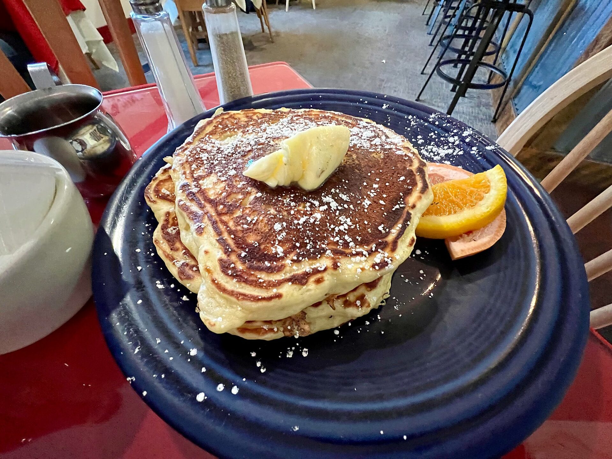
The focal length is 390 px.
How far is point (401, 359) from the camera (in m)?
0.190
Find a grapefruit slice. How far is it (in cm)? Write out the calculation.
Pixel: (469, 237)
Edges: (437, 163), (481, 251)
Size in the image = √((481 - 437)² + (251 - 163)²) = 98 px
Actual size ≈ 5.9 cm
Distance = focal length × actual size / size in the image = 390 × 5.9 / 98 = 23.5 cm
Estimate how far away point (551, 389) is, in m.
0.175
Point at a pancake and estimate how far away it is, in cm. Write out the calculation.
Pixel: (292, 221)
Edges: (180, 236), (429, 190)
Size in the image = √((429 - 180)² + (236 - 190)²) = 253 px
Actual size ≈ 13.7 cm
Distance = focal length × actual size / size in the image = 390 × 13.7 / 253 = 21.1 cm
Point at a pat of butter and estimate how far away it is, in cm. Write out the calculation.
Pixel: (303, 158)
Edges: (246, 176), (350, 135)
Size in the image = √((350 - 246)² + (176 - 135)²) = 112 px
Actual size ≈ 6.1 cm
Distance = focal length × actual size / size in the image = 390 × 6.1 / 112 = 21.2 cm
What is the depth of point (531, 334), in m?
0.191
